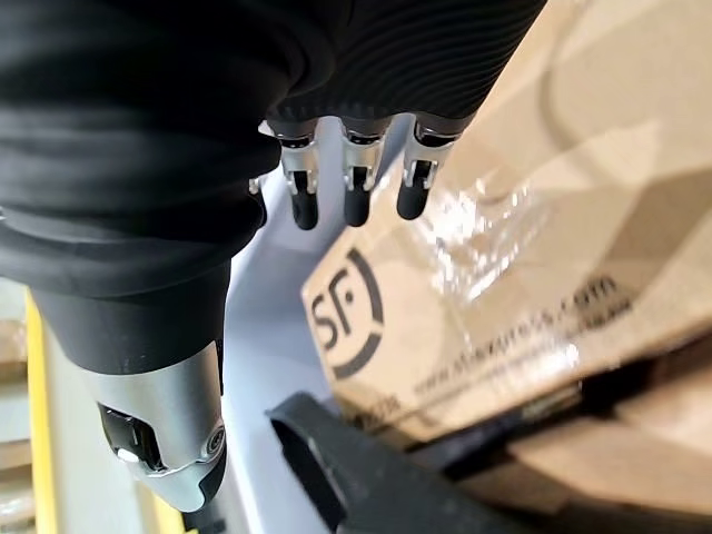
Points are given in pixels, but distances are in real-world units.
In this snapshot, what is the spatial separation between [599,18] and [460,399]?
0.171m

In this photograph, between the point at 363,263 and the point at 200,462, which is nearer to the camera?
the point at 200,462

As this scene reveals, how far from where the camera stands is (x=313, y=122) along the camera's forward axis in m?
0.129

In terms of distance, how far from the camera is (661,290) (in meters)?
0.120

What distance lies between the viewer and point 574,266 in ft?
0.466

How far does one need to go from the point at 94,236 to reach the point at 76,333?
0.068 ft

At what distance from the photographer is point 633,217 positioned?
127mm

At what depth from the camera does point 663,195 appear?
121mm

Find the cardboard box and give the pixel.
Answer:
[501, 167]

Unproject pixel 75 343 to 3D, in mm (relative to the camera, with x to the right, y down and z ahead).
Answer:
(-47, 10, 63)

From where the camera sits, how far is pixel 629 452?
0.447 ft

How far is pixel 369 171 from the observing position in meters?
0.158

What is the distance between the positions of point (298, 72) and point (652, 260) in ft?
0.440

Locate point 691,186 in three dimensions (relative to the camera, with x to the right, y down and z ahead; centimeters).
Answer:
(11.6, -3.2, 11.5)

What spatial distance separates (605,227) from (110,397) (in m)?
0.166

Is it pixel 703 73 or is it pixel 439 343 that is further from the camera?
pixel 439 343

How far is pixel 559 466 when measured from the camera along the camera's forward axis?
0.504ft

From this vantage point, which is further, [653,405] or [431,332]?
[431,332]
